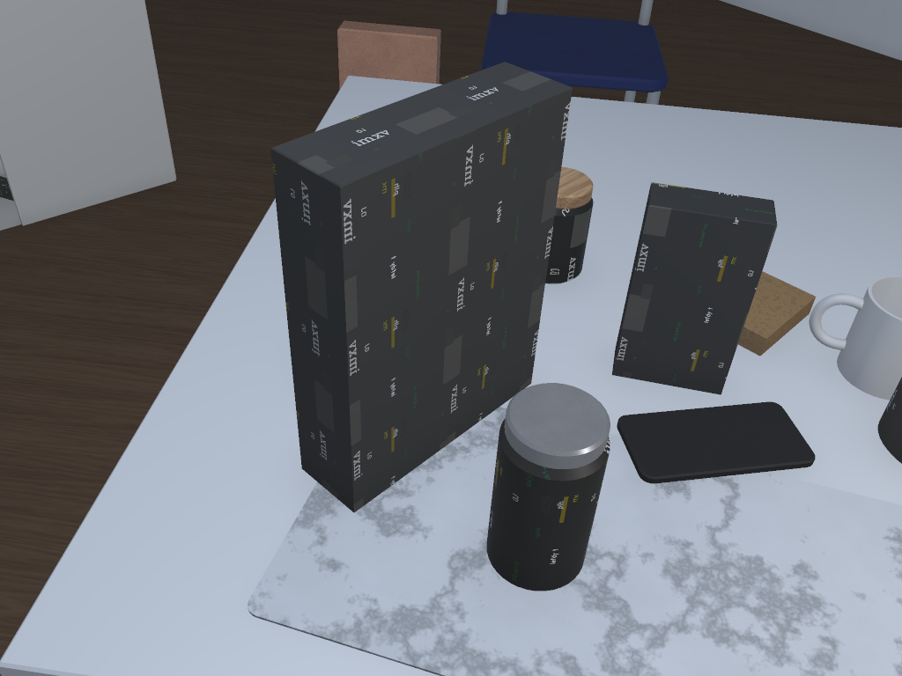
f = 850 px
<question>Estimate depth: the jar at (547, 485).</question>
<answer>50.2 cm.</answer>
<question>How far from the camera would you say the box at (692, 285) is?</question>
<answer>68.1 cm.</answer>
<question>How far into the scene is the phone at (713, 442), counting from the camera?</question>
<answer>68.2 cm.</answer>
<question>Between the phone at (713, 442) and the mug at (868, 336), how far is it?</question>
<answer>17.9 cm.</answer>
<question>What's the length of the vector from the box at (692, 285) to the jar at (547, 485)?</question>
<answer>26.0 cm.</answer>
